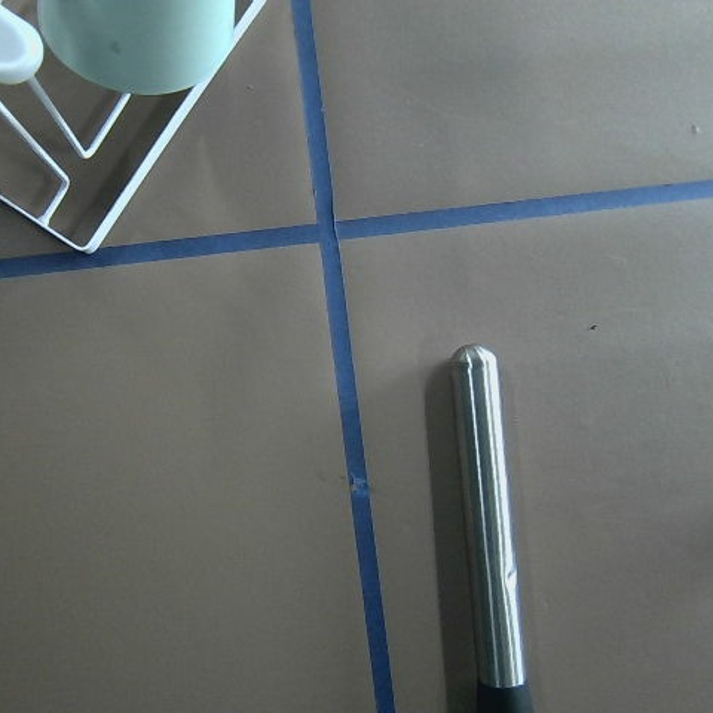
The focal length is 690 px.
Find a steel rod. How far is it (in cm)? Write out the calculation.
Position in the image: (486, 520)
Opposite edges: (468, 532), (511, 527)
Size in the image = √((511 - 468)² + (532 - 527)²) = 43 px
Real size ≈ 2.1 cm
Depth = focal length · real size / size in the image = 690 · 2.1 / 43 = 33.7 cm
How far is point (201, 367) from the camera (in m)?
0.35
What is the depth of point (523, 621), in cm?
36.8
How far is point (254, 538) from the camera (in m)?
0.36
